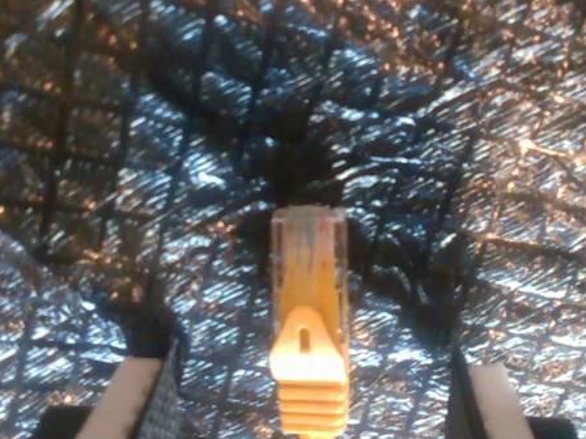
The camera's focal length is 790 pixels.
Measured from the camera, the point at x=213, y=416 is 14cm away.
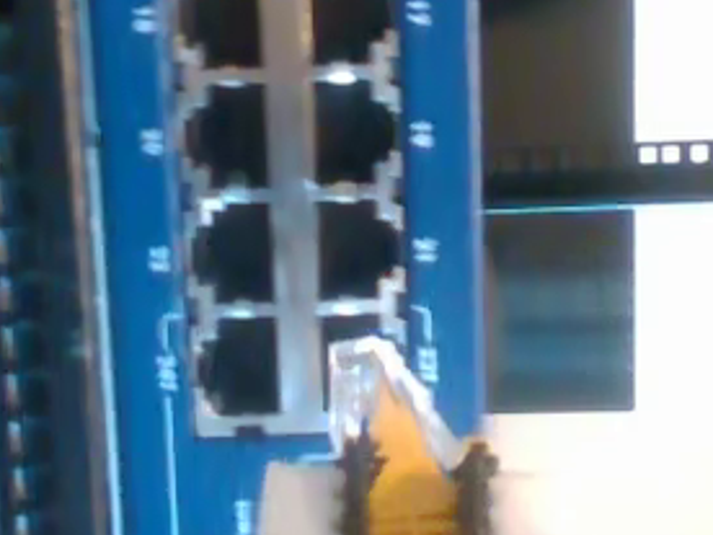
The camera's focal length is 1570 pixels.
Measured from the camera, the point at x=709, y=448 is 293cm away.
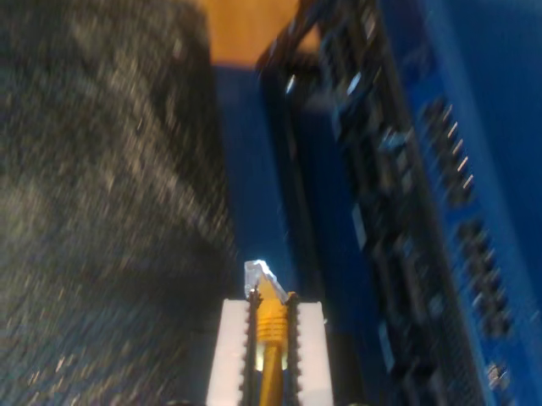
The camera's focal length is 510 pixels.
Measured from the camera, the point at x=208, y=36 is 55cm away.
